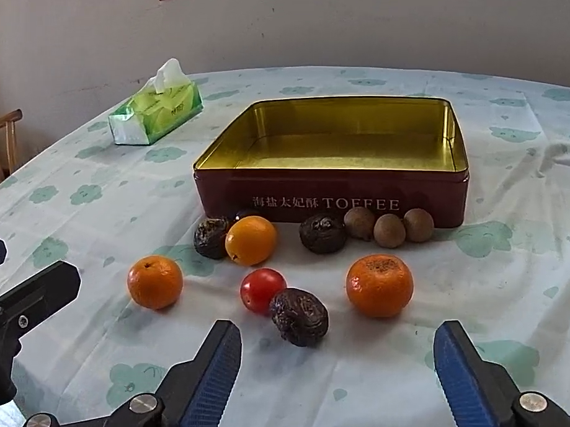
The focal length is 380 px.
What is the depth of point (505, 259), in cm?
26.9
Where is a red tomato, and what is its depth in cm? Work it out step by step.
Location: (261, 284)
Edge pixels: (247, 308), (274, 270)
Apparent span = sqrt((274 - 247)^2 + (308 - 270)^2) = 47 px
Real span ≈ 3.0 cm
Depth = focal length * real span / apparent span = 380 * 3.0 / 47 = 24.3 cm
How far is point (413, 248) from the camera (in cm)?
28.6
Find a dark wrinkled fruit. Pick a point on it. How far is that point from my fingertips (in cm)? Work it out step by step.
Where the fingertips would meet: at (340, 334), depth ≈ 12.9 cm
Dark wrinkled fruit: at (299, 315), depth ≈ 21.5 cm
Forward = object depth - fingertip depth = 21.5 - 12.9 = 8.6 cm
Right of the fingertips ≈ -2.3 cm
Down from the fingertips ≈ 1.3 cm
Straight-line distance = sqrt(forward^2 + right^2 + down^2) = sqrt(8.6^2 + (-2.3)^2 + 1.3^2) = 9.0 cm
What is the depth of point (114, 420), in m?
0.065
